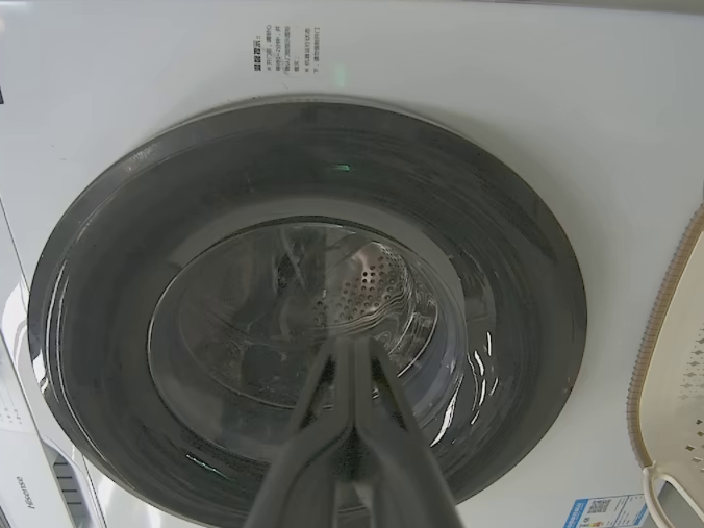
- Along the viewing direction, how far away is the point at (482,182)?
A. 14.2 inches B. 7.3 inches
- A.
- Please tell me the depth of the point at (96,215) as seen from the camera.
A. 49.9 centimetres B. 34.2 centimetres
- B.
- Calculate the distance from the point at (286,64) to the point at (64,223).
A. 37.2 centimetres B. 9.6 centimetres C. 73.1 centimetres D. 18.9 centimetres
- D.
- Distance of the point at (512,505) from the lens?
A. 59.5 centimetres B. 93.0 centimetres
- A.
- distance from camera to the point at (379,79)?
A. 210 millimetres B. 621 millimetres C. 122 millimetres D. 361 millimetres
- D.
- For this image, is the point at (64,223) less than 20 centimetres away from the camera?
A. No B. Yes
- A.
